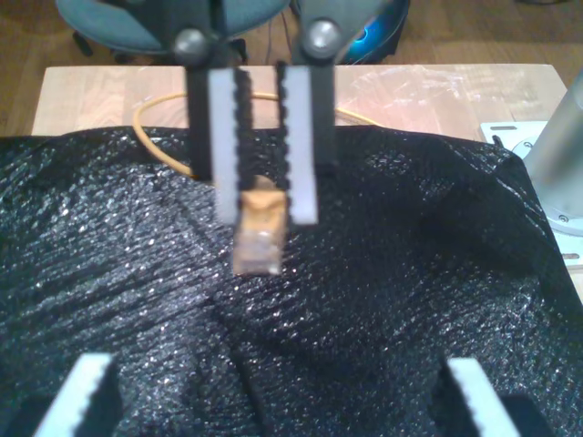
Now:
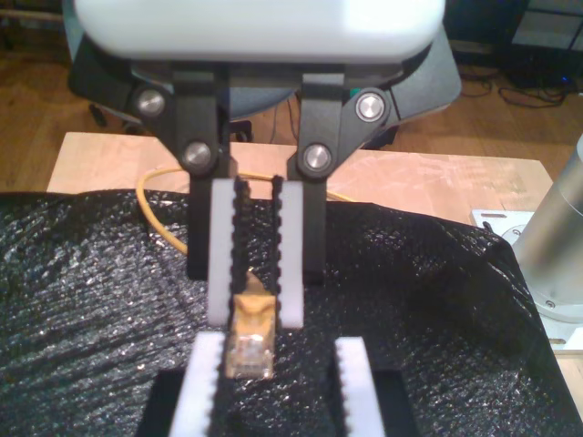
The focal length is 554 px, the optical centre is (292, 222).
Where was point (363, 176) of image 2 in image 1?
[364, 94]
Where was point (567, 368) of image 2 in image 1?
[581, 283]
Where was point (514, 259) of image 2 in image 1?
[526, 174]
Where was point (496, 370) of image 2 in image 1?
[508, 293]
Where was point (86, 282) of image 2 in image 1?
[79, 230]
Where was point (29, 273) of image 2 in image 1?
[18, 224]
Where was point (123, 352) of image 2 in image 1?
[124, 300]
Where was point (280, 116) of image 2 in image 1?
[275, 31]
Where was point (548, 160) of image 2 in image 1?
[560, 64]
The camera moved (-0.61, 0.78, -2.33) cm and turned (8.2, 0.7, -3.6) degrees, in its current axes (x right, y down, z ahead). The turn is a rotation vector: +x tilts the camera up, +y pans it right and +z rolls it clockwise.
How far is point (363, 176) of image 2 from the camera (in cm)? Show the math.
In image 1: (364, 94)
Lens distortion: small
Without the rotation = (364, 94) rotated by (-8.2, -0.7, 3.6) degrees = (361, 180)
Shift in y = 180 − 176 = 4 px, too small to triangulate
Depth ≈ 69.0 cm
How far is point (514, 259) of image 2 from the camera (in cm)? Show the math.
In image 1: (526, 174)
Lens distortion: small
Without the rotation = (526, 174) rotated by (-8.2, -0.7, 3.6) degrees = (518, 268)
Shift in y = 268 − 259 = 9 px, too small to triangulate
Depth ≈ 51.2 cm
